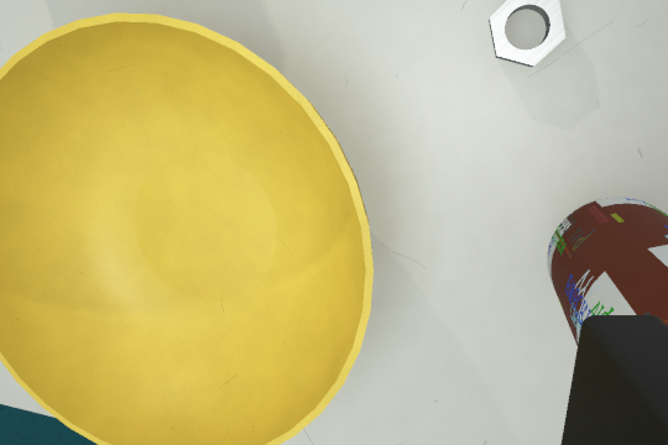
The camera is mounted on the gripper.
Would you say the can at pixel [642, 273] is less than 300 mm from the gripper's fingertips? Yes
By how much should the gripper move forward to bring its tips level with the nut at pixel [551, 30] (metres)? 0.165 m
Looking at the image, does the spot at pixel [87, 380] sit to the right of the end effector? No
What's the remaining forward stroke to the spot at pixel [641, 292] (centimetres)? 6.4 cm
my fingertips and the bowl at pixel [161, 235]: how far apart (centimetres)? 22.6 cm
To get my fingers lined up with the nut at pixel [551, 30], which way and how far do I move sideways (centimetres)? Right: 9.2 cm
